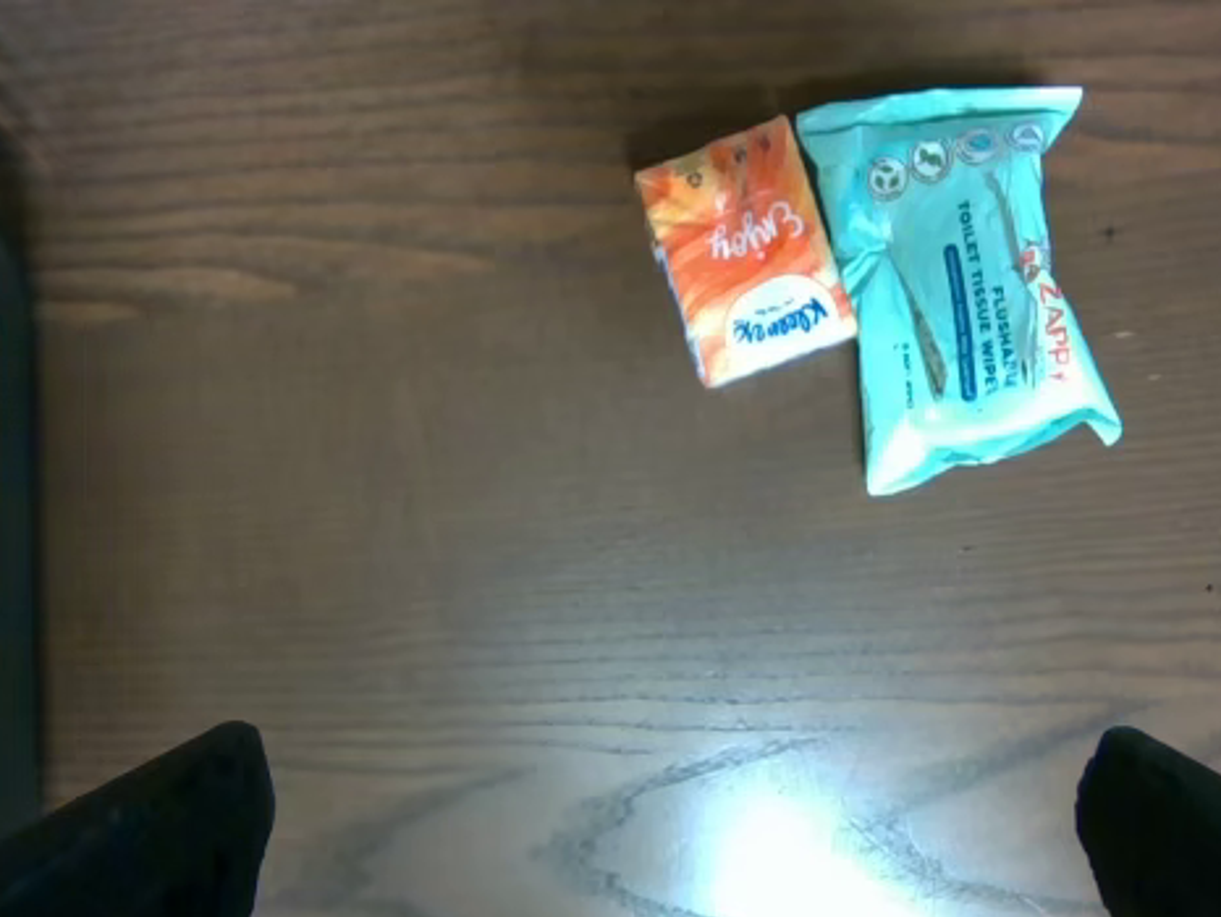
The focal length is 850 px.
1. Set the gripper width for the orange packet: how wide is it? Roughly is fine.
5 centimetres, roughly.
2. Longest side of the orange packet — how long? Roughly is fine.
Maybe 7 centimetres.
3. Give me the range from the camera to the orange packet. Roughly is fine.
The depth is 27 centimetres.
